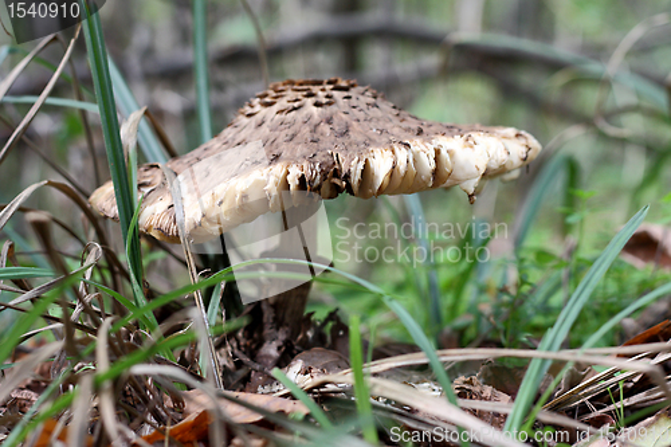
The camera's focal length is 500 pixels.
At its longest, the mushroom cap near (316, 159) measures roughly 14 centimetres.
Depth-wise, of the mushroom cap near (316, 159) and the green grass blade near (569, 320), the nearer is the green grass blade.
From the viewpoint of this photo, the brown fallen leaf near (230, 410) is 13 centimetres away.
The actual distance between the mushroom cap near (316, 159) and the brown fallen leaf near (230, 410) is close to 7 centimetres.
